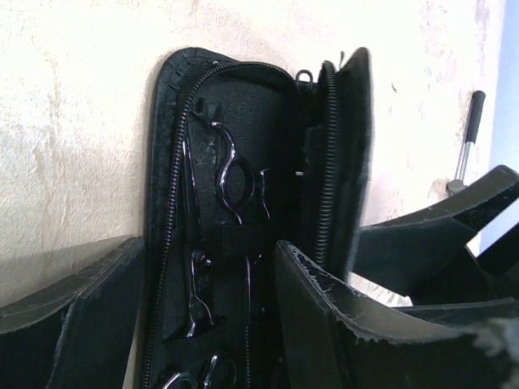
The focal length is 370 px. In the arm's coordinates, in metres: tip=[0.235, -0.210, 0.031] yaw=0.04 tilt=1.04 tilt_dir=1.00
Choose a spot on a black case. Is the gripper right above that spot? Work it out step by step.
Black case: pixel (296, 121)
Spot straight below the gripper: (182, 241)
Gap right in the picture: about 0.070 m
Gap up in the picture: about 0.058 m
Picture right, in the arm's axes = (cos(yaw), sin(yaw)) = (cos(0.04), sin(0.04)) = (0.999, 0.040)
Picture up, in the arm's axes = (-sin(yaw), cos(yaw)) = (-0.040, 0.999)
Move = gap right * picture right + gap up * picture up = 0.070 * (0.999, 0.040) + 0.058 * (-0.040, 0.999) = (0.068, 0.061) m
Goal = tip + move = (0.235, -0.210) + (0.068, 0.061) = (0.303, -0.149) m
Distance to move = sqrt(0.068^2 + 0.061^2) = 0.091 m
Lined up (within 0.02 m)? 0.091 >= 0.02, so no
